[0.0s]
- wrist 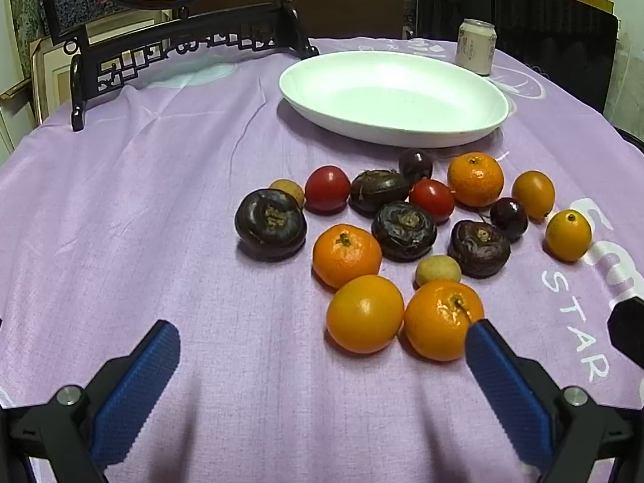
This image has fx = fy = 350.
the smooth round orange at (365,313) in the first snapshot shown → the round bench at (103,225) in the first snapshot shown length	21.0 cm
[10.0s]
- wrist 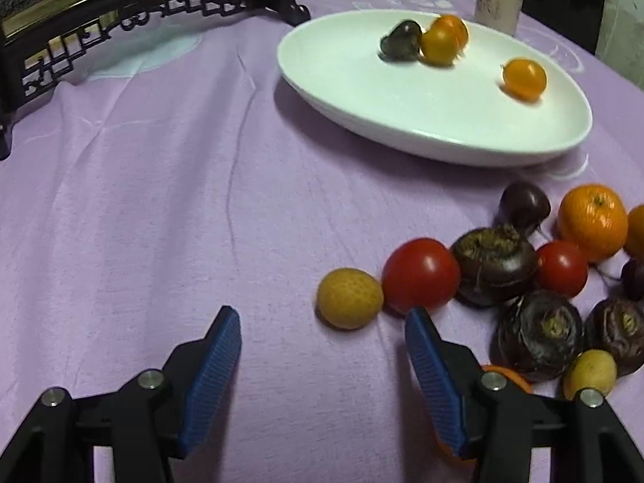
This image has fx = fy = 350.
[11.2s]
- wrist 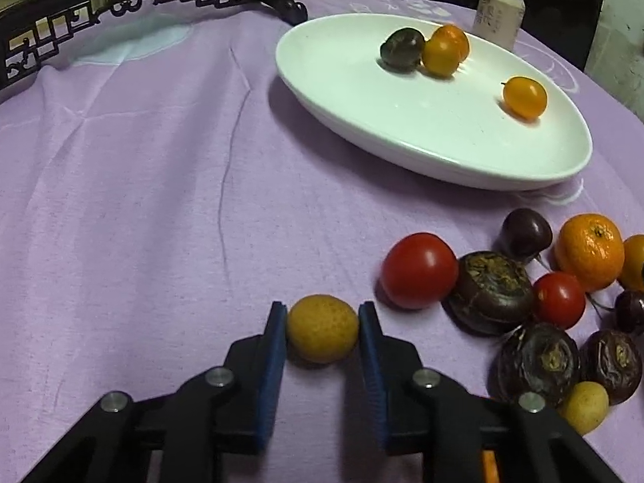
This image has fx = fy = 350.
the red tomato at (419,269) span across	3.4 cm
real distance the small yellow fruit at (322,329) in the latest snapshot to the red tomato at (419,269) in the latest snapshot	4.5 cm
